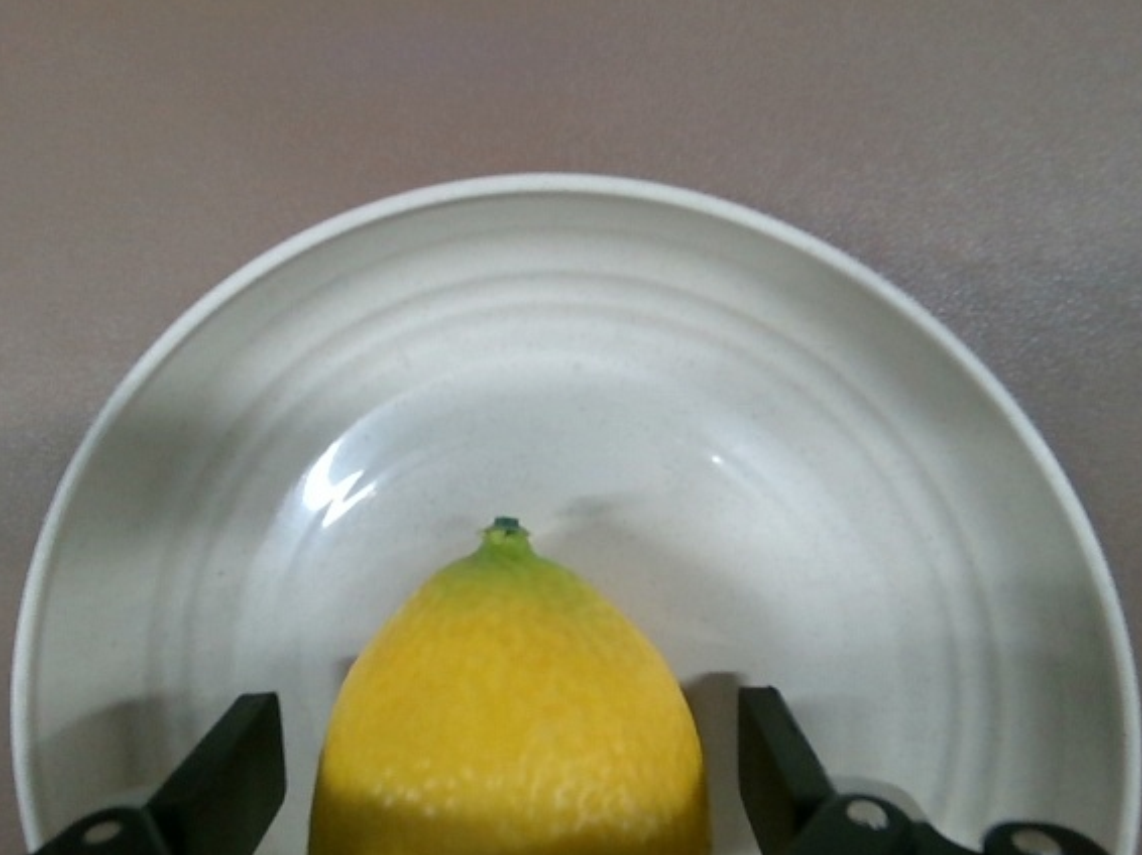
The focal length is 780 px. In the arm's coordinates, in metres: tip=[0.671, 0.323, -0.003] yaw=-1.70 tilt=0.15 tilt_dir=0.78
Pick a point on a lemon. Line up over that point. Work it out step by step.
Lemon: pixel (511, 755)
Where the gripper would land: (512, 700)
Gap right in the image: about 0.010 m
Gap up in the image: about 0.014 m (measured in the arm's xy plane; from this camera angle, the point appears below the landing spot)
Image right, in the arm's axes = (cos(yaw), sin(yaw)) = (cos(-1.70), sin(-1.70)) = (-0.129, -0.992)
Image up, in the arm's axes = (-sin(yaw), cos(yaw)) = (0.992, -0.129)
Move = gap right * image right + gap up * image up = 0.010 * (-0.129, -0.992) + 0.014 * (0.992, -0.129) = (0.013, -0.012) m
Target = tip + move = (0.671, 0.323) + (0.013, -0.012) = (0.684, 0.311) m
Length of the move = sqrt(0.013^2 + (-0.012)^2) = 0.018 m
Already lined up (within 0.02 m)? 0.018 < 0.02, so yes
